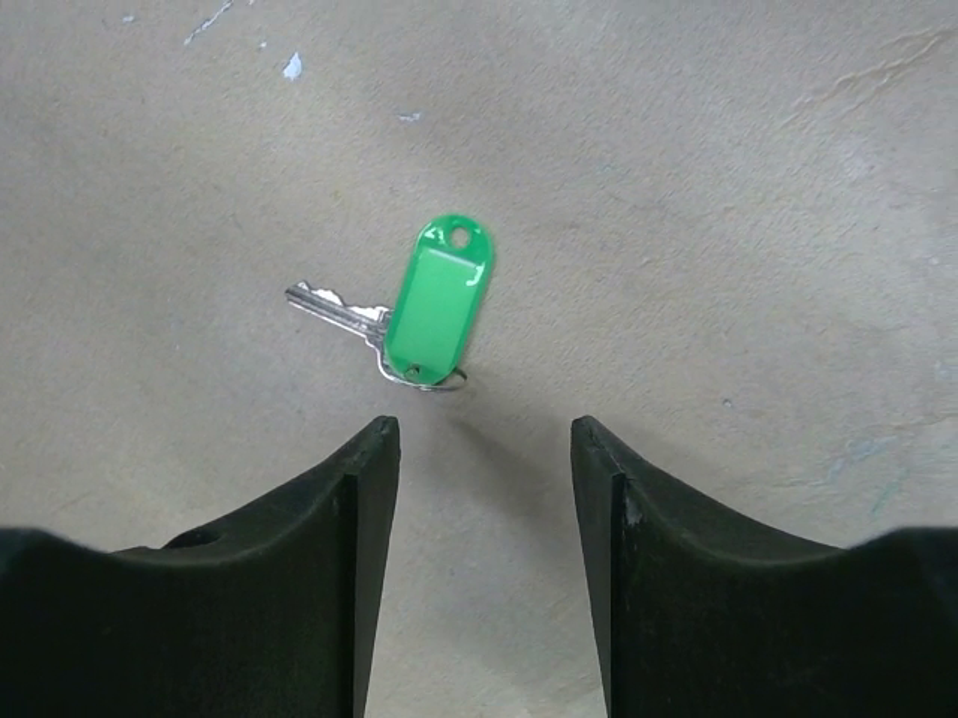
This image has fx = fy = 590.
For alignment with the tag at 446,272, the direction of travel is left.
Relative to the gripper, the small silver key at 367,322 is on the left.
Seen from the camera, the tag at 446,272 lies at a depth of 16.4 centimetres.
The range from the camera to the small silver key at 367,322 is 17.2 centimetres.
